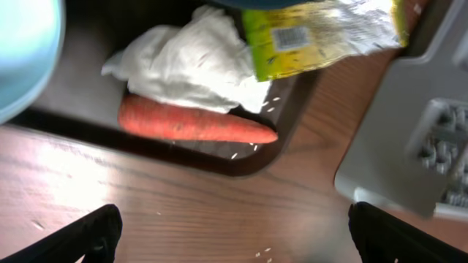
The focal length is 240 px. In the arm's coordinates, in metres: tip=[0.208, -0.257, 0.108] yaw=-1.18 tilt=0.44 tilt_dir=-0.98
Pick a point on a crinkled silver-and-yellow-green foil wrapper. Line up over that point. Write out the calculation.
Crinkled silver-and-yellow-green foil wrapper: at (303, 36)
Spot straight below the gripper: (179, 133)
Gap right in the image ~ 0.102 m
Gap up in the image ~ 0.069 m
Image right, in the arm's axes = (cos(yaw), sin(yaw)) = (cos(-1.18), sin(-1.18)) = (0.381, -0.925)
Image up, in the arm's axes = (-sin(yaw), cos(yaw)) = (0.925, 0.381)
Move = gap right * image right + gap up * image up = 0.102 * (0.381, -0.925) + 0.069 * (0.925, 0.381) = (0.103, -0.068) m
Goal = tip + move = (0.208, -0.257) + (0.103, -0.068) = (0.311, -0.325) m
Distance to move = sqrt(0.103**2 + (-0.068)**2) = 0.123 m
Lined up already (within 0.02 m)? 0.123 >= 0.02, so no
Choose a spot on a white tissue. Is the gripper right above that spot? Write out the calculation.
White tissue: at (186, 65)
Spot straight below the gripper: (179, 133)
Gap right in the image ~ 0.008 m
Gap up in the image ~ 0.049 m
Image right, in the arm's axes = (cos(yaw), sin(yaw)) = (cos(-1.18), sin(-1.18)) = (0.381, -0.925)
Image up, in the arm's axes = (-sin(yaw), cos(yaw)) = (0.925, 0.381)
Move = gap right * image right + gap up * image up = 0.008 * (0.381, -0.925) + 0.049 * (0.925, 0.381) = (0.048, 0.011) m
Goal = tip + move = (0.208, -0.257) + (0.048, 0.011) = (0.256, -0.246) m
Distance to move = sqrt(0.048**2 + 0.011**2) = 0.049 m
Lined up (within 0.02 m)? 0.049 >= 0.02, so no
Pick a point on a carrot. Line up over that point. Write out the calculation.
Carrot: at (150, 119)
Spot straight below the gripper: (179, 133)
Gap right in the image ~ -0.019 m
Gap up in the image ~ 0.012 m
Image right, in the arm's axes = (cos(yaw), sin(yaw)) = (cos(-1.18), sin(-1.18)) = (0.381, -0.925)
Image up, in the arm's axes = (-sin(yaw), cos(yaw)) = (0.925, 0.381)
Move = gap right * image right + gap up * image up = -0.019 * (0.381, -0.925) + 0.012 * (0.925, 0.381) = (0.004, 0.022) m
Goal = tip + move = (0.208, -0.257) + (0.004, 0.022) = (0.212, -0.235) m
Distance to move = sqrt(0.004**2 + 0.022**2) = 0.022 m
Lined up already (within 0.02 m)? 0.022 >= 0.02, so no
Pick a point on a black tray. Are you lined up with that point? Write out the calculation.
Black tray: at (72, 113)
Spot straight below the gripper: (179, 133)
Gap right in the image ~ -0.069 m
Gap up in the image ~ 0.017 m
Image right, in the arm's axes = (cos(yaw), sin(yaw)) = (cos(-1.18), sin(-1.18)) = (0.381, -0.925)
Image up, in the arm's axes = (-sin(yaw), cos(yaw)) = (0.925, 0.381)
Move = gap right * image right + gap up * image up = -0.069 * (0.381, -0.925) + 0.017 * (0.925, 0.381) = (-0.011, 0.070) m
Goal = tip + move = (0.208, -0.257) + (-0.011, 0.070) = (0.197, -0.187) m
Distance to move = sqrt((-0.011)**2 + 0.070**2) = 0.071 m
Lined up (within 0.02 m)? 0.071 >= 0.02, so no
